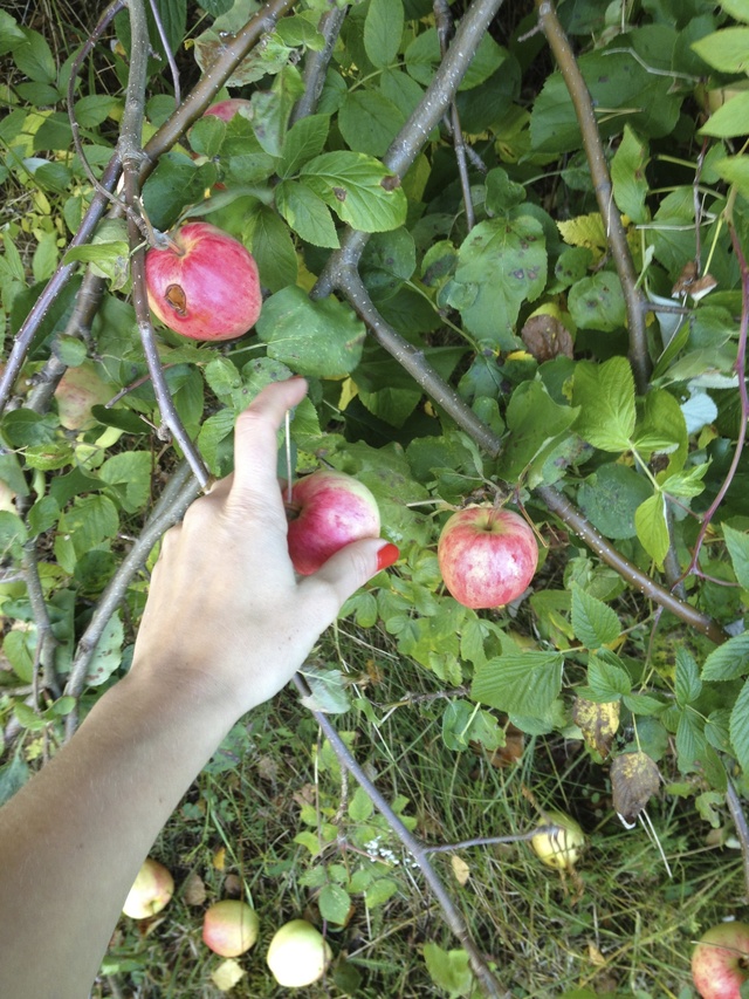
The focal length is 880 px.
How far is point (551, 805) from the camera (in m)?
0.890
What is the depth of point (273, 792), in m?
0.941
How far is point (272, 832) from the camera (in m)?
0.931
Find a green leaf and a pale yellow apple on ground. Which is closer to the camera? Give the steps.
Green leaf: at (499, 276), depth ~ 53.3 cm
Pale yellow apple on ground: at (297, 955), depth ~ 84.2 cm
Comparison: 53.3 < 84.2
Answer: green leaf
